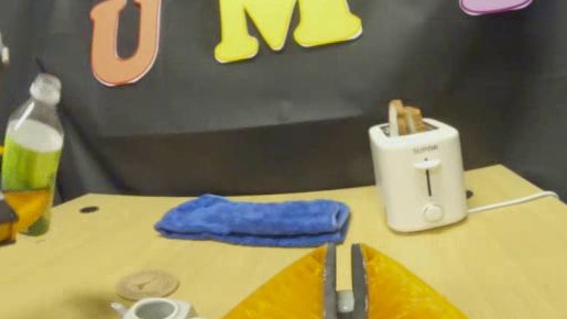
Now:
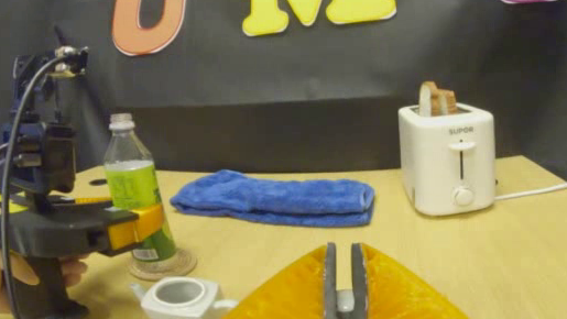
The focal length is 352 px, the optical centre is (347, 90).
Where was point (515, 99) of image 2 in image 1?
[488, 109]
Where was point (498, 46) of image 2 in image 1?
[466, 59]
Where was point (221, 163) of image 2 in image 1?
[203, 188]
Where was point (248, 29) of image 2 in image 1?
[220, 56]
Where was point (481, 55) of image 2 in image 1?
[449, 69]
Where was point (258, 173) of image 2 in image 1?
[238, 196]
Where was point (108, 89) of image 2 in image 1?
[91, 120]
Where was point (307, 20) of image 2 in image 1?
[276, 44]
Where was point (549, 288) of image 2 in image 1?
[516, 304]
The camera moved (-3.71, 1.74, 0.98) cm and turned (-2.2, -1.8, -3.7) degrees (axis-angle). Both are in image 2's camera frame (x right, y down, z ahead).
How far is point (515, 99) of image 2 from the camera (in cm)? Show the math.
Match in image 1: (488, 109)
Lens distortion: too large to triangulate
Estimated depth ≈ 64.9 cm
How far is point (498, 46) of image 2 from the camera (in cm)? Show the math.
Match in image 1: (466, 59)
Lens distortion: too large to triangulate
Estimated depth ≈ 64.1 cm
